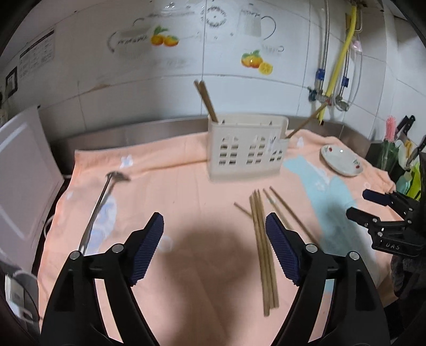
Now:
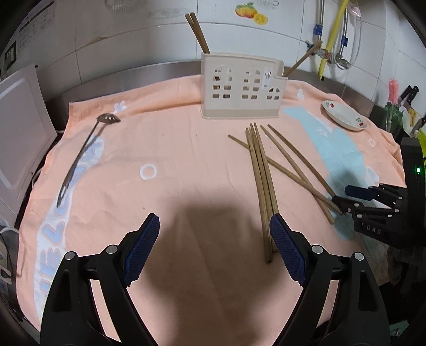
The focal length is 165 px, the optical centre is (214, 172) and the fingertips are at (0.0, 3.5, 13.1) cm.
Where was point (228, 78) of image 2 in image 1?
[234, 146]
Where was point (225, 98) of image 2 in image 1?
[231, 164]
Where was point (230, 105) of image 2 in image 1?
[236, 170]
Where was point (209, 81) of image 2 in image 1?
[216, 149]
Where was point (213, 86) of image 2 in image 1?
[220, 154]
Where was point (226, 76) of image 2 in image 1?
[233, 144]
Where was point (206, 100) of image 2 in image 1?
[213, 165]
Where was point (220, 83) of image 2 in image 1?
[227, 151]
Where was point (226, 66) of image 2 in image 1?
[233, 135]
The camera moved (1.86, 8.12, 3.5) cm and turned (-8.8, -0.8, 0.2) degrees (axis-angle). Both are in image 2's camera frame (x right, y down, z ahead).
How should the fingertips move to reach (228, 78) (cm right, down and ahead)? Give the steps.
Match in image 1: (234, 146)
Lens distortion: too large to triangulate
Depth by eye ≈ 28.2 cm
Right of the camera ≈ 2.7 cm
Down from the camera ≈ -18.3 cm
Offset = (right, down, depth) - fingertips = (2.7, -18.3, 28.2) - (0.0, 3.5, 13.1) = (2.7, -21.8, 15.1) cm
Between the fingers? no
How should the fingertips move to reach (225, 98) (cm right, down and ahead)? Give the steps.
Match in image 1: (231, 164)
Lens distortion: too large to triangulate
Depth by eye ≈ 31.7 cm
Right of the camera ≈ 2.3 cm
Down from the camera ≈ -15.2 cm
Offset = (right, down, depth) - fingertips = (2.3, -15.2, 31.7) - (0.0, 3.5, 13.1) = (2.3, -18.7, 18.6) cm
Between the fingers? no
